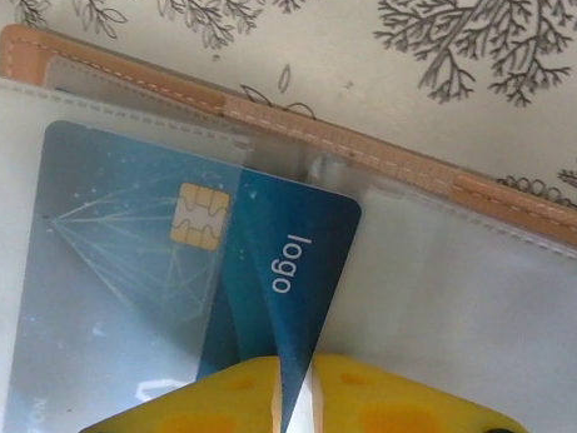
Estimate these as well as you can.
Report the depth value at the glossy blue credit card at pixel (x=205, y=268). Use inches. 3.6 in
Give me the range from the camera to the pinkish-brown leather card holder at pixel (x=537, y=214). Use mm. 80 mm
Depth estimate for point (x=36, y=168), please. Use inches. 3.5 in
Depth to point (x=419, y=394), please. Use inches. 2.9 in
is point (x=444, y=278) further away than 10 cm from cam no
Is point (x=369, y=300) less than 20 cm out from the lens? yes
